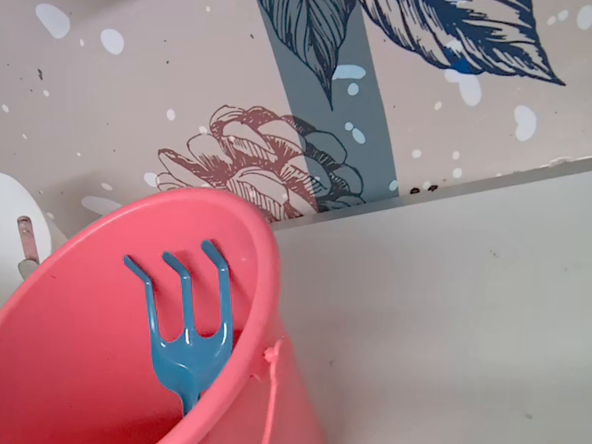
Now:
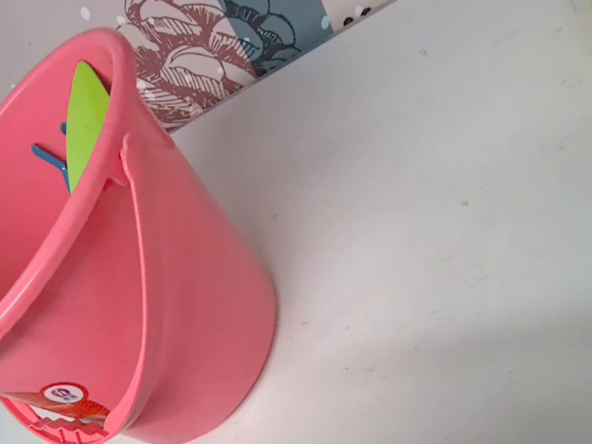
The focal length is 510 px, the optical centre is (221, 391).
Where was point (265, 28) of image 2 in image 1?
[337, 174]
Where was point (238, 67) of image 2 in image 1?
[302, 198]
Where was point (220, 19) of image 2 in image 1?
[297, 155]
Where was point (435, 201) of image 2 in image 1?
[499, 405]
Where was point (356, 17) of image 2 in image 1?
[423, 190]
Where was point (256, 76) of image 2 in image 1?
[318, 210]
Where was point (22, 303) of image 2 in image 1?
out of view
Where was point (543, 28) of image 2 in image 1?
out of view
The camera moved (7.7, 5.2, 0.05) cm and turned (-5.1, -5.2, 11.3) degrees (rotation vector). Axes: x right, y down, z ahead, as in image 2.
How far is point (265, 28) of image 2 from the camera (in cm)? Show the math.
Same point in image 1: (337, 174)
Lens distortion: small, but non-square pixels can throw off triangulation
Estimated depth ≈ 50.8 cm
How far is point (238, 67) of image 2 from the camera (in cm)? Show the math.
Same point in image 1: (302, 198)
Lens distortion: small, but non-square pixels can throw off triangulation
Estimated depth ≈ 54.5 cm
